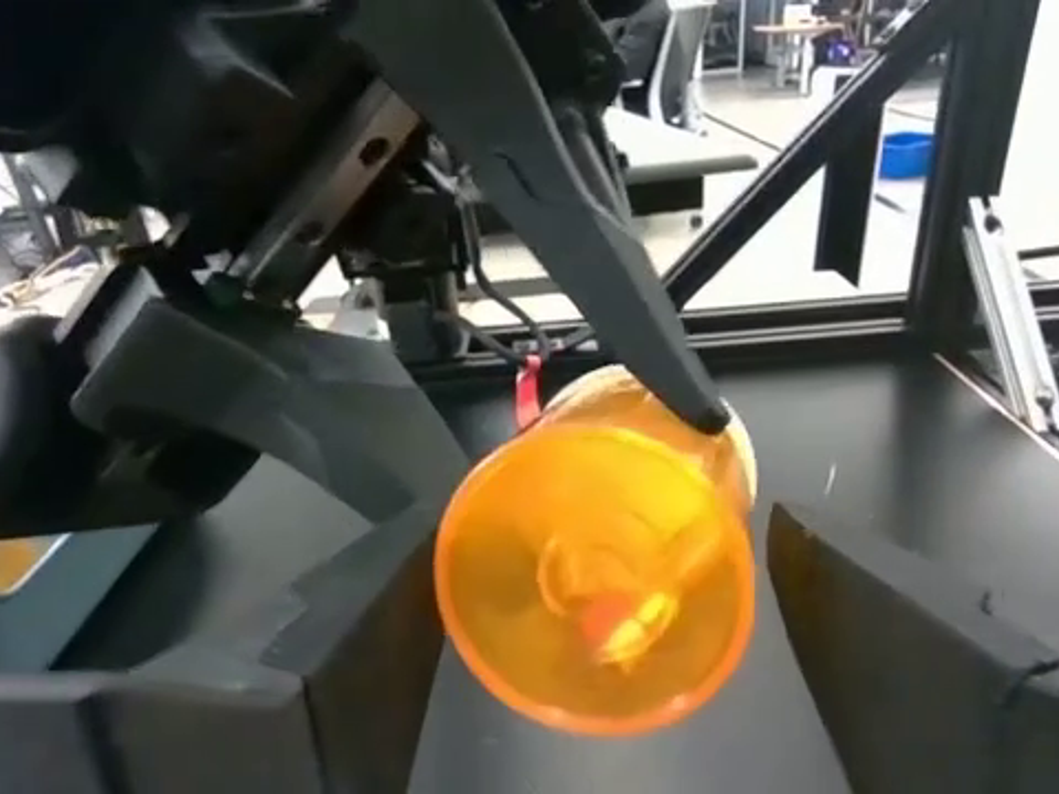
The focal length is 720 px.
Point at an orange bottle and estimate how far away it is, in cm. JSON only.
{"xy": [594, 554], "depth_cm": 8.3}
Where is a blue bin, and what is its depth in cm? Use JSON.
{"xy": [907, 146], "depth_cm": 351.4}
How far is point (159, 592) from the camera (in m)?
0.327
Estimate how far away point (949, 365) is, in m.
0.467
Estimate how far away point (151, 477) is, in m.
0.155
